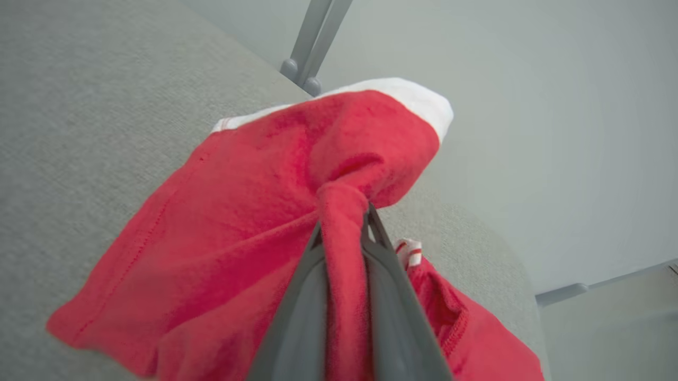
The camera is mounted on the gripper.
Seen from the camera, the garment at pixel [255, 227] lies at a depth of 12 cm.
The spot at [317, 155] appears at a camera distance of 11 cm.
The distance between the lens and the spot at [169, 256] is 12 cm.
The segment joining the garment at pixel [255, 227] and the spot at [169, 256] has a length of 5 cm.
